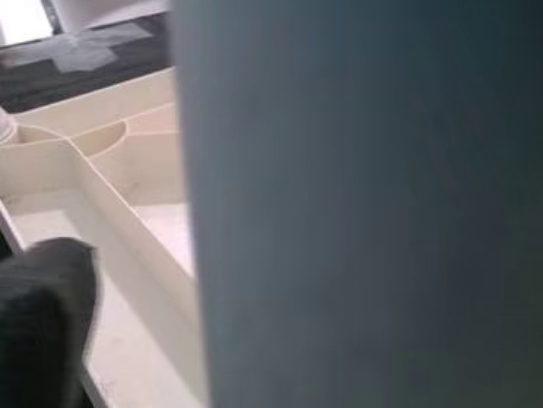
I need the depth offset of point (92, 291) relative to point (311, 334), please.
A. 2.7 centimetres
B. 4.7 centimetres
A

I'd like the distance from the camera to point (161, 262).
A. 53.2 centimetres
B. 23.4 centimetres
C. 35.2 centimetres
B

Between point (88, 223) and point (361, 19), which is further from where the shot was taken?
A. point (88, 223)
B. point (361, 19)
A

